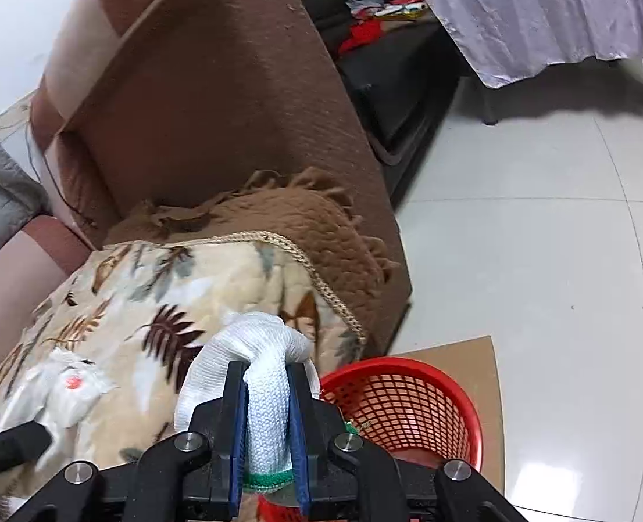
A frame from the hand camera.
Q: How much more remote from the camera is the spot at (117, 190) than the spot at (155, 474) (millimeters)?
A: I'd say 785 mm.
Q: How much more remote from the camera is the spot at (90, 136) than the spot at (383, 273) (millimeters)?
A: I'd say 246 mm.
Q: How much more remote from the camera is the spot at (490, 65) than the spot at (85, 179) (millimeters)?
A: I'd say 330 mm.
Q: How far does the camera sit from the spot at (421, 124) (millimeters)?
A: Somewhere near 1214 mm.
